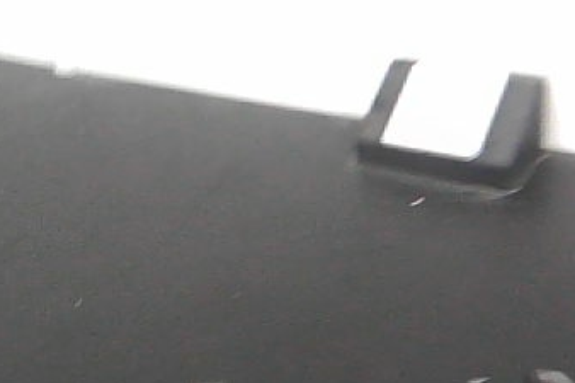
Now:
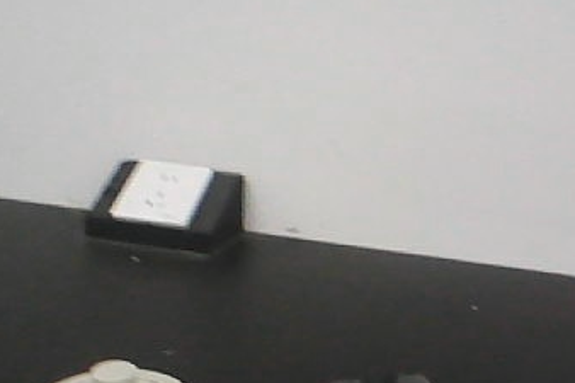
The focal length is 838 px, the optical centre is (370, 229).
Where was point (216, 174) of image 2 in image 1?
[512, 82]
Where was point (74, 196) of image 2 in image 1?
[340, 101]
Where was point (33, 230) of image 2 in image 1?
[298, 154]
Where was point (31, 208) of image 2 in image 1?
[293, 118]
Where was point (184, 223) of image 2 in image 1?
[473, 154]
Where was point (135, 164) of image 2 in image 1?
[411, 65]
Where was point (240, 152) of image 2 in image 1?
[542, 49]
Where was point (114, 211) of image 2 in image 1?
[390, 137]
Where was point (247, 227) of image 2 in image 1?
[545, 144]
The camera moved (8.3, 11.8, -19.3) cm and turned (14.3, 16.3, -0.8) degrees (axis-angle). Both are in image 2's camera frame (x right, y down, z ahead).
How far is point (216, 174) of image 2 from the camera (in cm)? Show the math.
Same point in image 1: (512, 82)
Lens distortion: small
Corrected for the turn = (512, 82) rotated by (-14.3, -16.3, 0.8) degrees = (271, 295)
Shift in y = 295 − 174 = 121 px
Pixels from centre = 295 − 229 = 66 px
Depth = (focal length × move down − pixels from centre × move ahead) / shift = (838 × 11.8 − 66 × (-19.3)) / 121 = (9888.4 − (-1273.8)) / 121 = 11162.2 / 121 = 92.2 cm
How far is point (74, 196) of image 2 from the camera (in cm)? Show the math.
Same point in image 1: (340, 101)
Lens distortion: small
Corrected for the turn = (340, 101) rotated by (-14.3, -16.3, 0.8) degrees = (92, 310)
Shift in y = 310 − 196 = 114 px
Pixels from centre = 310 − 229 = 81 px
Depth = (focal length × move down − pixels from centre × move ahead) / shift = (838 × 11.8 − 81 × (-19.3)) / 114 = (9888.4 − (-1563.3)) / 114 = 11451.7 / 114 = 100.5 cm
